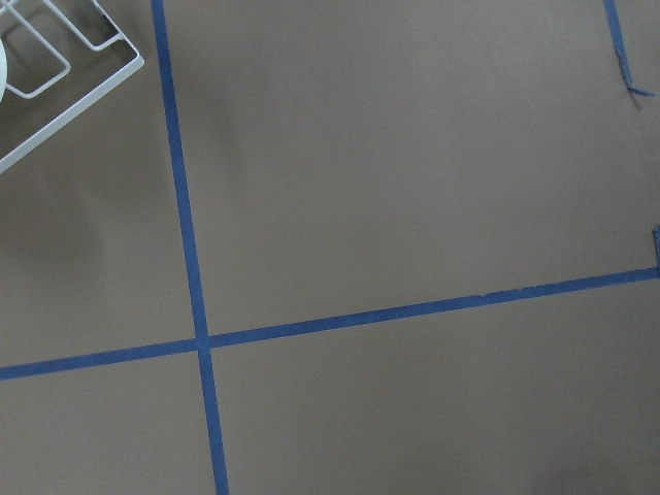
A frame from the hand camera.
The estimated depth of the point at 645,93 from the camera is 42.8 centimetres.
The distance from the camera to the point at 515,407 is 40.5 centimetres.
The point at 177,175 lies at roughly 39.5 centimetres from the camera.
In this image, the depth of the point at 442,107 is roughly 41.6 centimetres.
